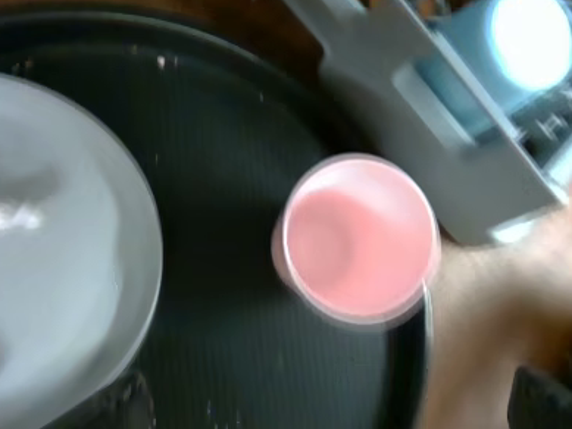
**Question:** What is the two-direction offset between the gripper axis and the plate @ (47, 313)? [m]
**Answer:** It's 0.15 metres to the left and 0.08 metres down.

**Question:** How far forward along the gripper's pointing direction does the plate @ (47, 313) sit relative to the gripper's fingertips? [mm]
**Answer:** 135 millimetres or so.

